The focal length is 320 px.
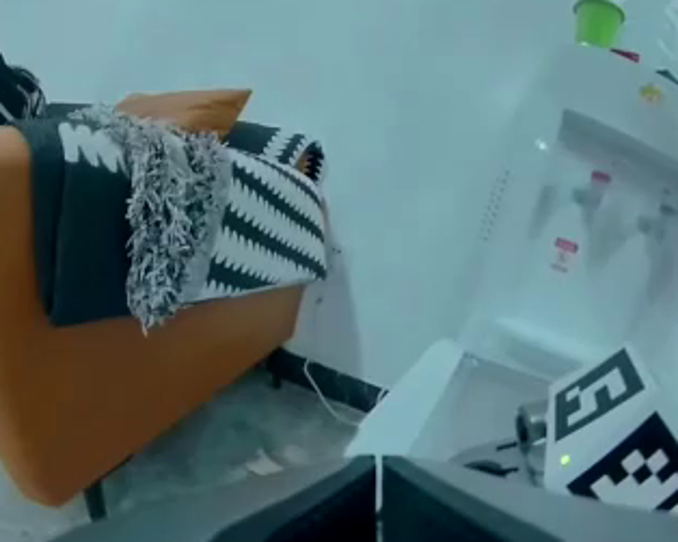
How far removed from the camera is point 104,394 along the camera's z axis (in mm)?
311

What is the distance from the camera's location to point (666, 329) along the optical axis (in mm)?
322

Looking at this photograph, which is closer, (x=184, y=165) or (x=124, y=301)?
(x=124, y=301)

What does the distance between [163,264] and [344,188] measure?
0.54m

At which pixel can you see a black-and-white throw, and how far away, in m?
(242, 221), 0.417 m

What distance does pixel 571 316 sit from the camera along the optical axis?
38.7 cm

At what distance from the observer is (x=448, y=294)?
28.41 inches

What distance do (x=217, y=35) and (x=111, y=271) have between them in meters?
0.89

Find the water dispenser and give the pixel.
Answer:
(612, 212)

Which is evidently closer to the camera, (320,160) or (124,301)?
(124,301)

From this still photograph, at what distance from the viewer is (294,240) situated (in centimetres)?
55.3

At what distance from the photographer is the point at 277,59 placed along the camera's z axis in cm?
77.7

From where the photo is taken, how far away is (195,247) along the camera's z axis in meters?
0.33

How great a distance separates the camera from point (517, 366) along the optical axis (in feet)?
1.26

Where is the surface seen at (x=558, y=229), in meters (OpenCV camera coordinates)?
(0.292, -0.060, 0.378)

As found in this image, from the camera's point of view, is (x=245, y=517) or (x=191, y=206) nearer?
(x=245, y=517)

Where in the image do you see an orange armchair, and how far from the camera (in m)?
[104, 374], 0.305 m

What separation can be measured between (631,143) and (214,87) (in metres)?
0.96

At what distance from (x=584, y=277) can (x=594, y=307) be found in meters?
0.05

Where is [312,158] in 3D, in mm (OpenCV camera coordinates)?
(-69, -274, 781)

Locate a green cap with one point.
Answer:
[599,18]
